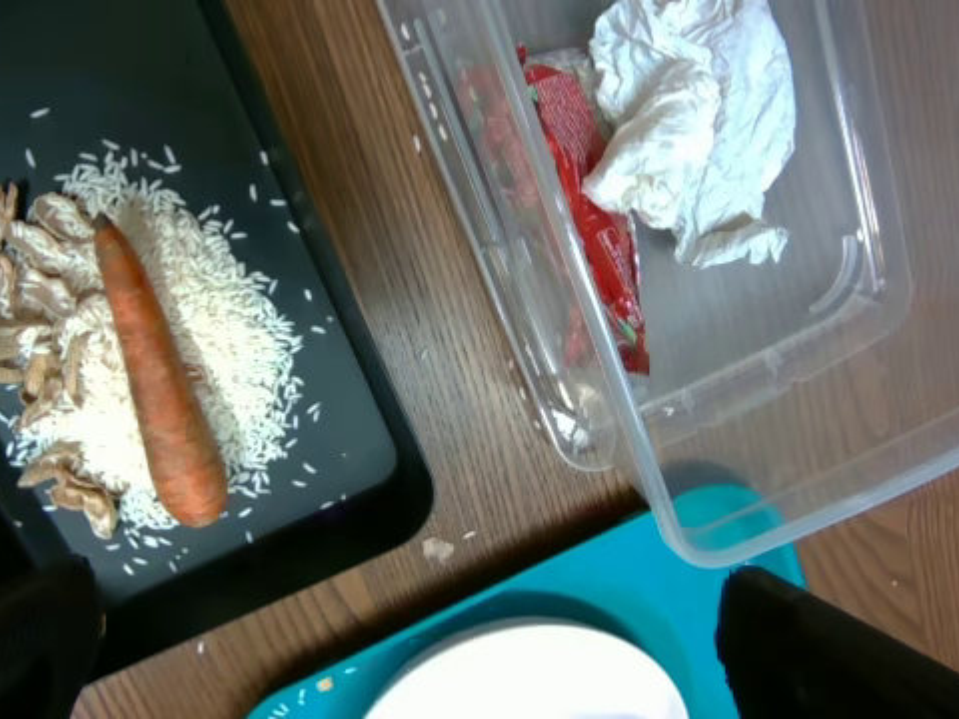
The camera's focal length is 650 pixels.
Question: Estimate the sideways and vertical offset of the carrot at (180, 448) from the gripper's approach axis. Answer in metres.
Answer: left 0.09 m, down 0.07 m

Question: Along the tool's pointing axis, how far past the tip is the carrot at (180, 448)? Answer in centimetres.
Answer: 14 cm

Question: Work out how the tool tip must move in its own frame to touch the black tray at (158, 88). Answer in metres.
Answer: left 0.10 m, up 0.06 m, forward 0.20 m

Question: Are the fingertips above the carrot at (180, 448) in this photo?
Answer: no

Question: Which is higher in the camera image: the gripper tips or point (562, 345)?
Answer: point (562, 345)

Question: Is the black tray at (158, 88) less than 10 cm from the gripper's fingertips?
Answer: no

